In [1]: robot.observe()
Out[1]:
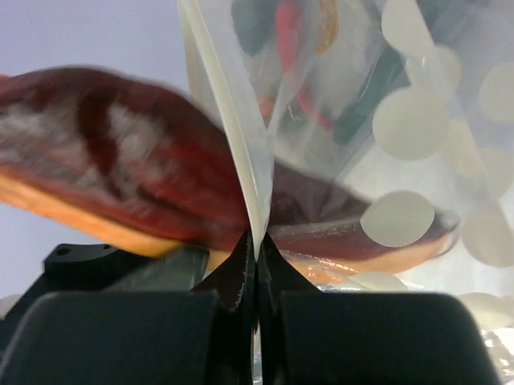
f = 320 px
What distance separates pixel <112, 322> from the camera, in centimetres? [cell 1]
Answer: 3.2 cm.
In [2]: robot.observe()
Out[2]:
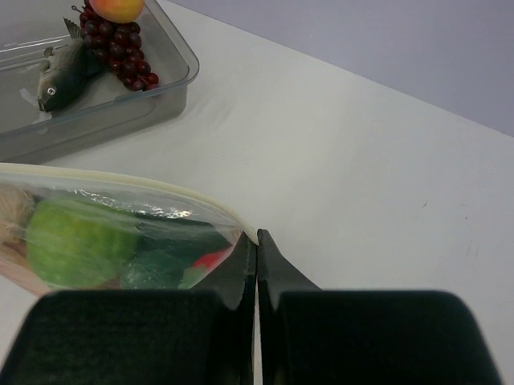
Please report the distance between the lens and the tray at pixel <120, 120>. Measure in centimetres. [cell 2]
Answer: 44.2 cm.
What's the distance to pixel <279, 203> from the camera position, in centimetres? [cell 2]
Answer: 42.5 cm.
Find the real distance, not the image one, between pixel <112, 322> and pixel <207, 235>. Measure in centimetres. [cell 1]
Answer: 12.2 cm.
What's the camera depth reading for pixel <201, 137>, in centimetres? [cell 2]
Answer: 46.9 cm.
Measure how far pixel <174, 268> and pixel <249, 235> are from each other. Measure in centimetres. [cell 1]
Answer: 4.4 cm.
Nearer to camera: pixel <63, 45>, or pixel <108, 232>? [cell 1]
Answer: Pixel <108, 232>.
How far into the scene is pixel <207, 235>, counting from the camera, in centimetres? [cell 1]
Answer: 15.4 cm.
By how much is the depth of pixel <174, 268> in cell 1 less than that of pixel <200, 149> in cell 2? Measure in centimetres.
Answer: 30.6 cm.
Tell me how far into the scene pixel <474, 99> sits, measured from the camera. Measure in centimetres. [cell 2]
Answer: 52.4 cm.
